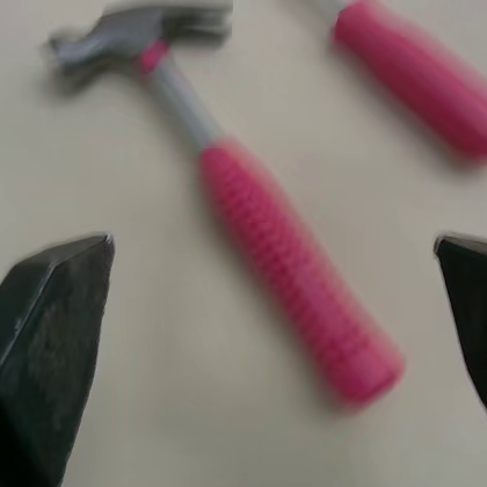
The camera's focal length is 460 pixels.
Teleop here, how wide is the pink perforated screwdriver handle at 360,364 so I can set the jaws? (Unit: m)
Probably around 0.021 m.
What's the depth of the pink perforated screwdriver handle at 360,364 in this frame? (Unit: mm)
I'd estimate 131 mm.
